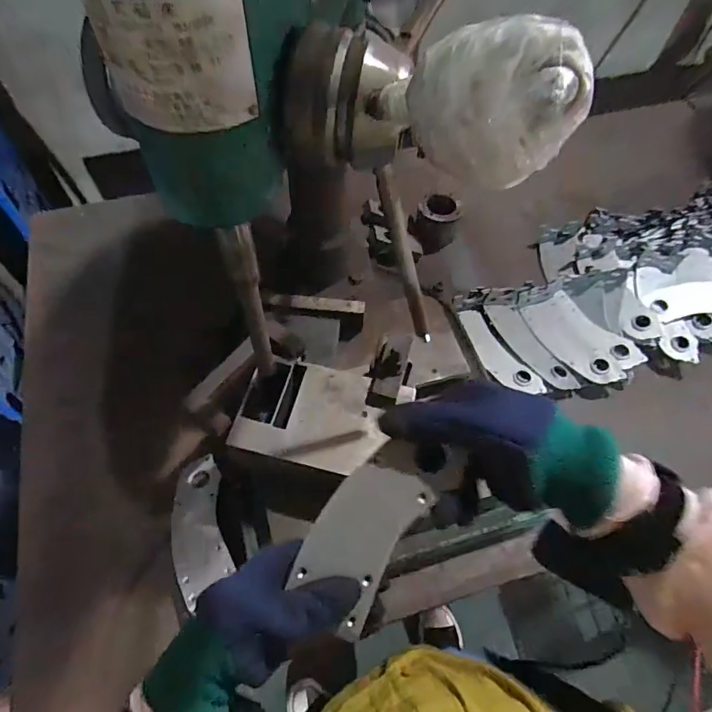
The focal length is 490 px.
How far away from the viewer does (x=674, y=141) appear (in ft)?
3.16

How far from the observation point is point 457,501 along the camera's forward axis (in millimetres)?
348

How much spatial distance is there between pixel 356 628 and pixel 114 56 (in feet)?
1.20

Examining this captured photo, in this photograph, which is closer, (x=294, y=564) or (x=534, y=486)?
(x=534, y=486)

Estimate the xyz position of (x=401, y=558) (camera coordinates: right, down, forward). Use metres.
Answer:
(0.037, 0.167, 0.404)

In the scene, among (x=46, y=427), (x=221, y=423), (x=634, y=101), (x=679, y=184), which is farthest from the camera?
(x=634, y=101)

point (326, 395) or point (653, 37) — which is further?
point (653, 37)

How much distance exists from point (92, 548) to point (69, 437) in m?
0.15

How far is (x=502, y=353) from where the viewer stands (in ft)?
2.42

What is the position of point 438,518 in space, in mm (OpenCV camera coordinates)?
(58, 114, 347)

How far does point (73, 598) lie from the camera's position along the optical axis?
0.59 m

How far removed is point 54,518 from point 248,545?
256mm

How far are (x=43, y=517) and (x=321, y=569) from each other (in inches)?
17.44

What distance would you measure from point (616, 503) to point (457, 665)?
19.9cm

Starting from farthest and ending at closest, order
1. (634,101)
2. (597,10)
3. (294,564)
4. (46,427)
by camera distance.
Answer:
(634,101) > (597,10) > (46,427) > (294,564)

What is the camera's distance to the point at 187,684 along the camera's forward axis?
325 millimetres

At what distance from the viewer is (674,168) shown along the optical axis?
37.82 inches

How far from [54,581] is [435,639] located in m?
0.92

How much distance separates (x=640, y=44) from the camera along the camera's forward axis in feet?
4.68

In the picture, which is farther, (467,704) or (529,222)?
(529,222)

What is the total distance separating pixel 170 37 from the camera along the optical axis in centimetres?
20.9

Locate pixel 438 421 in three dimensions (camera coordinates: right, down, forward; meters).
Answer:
(0.057, 0.045, 0.340)

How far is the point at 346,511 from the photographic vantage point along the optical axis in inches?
14.00
